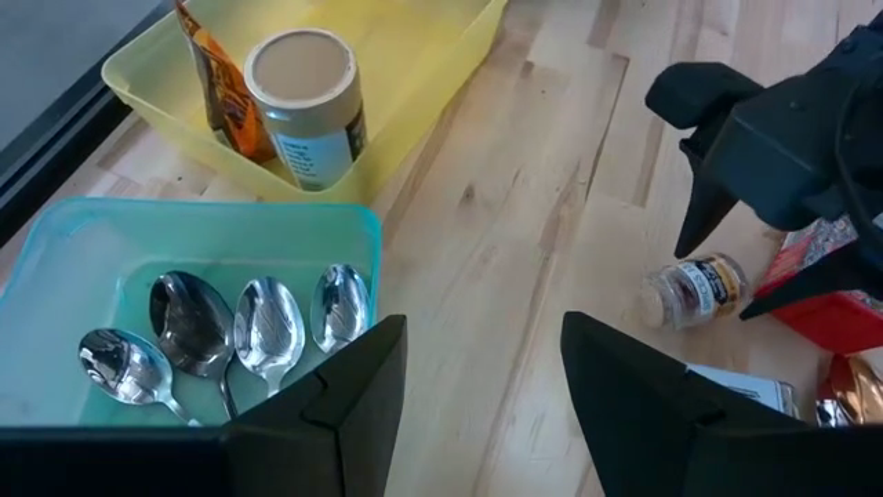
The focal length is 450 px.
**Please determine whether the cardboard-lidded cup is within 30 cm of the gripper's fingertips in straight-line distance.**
yes

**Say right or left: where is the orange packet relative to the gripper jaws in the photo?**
left

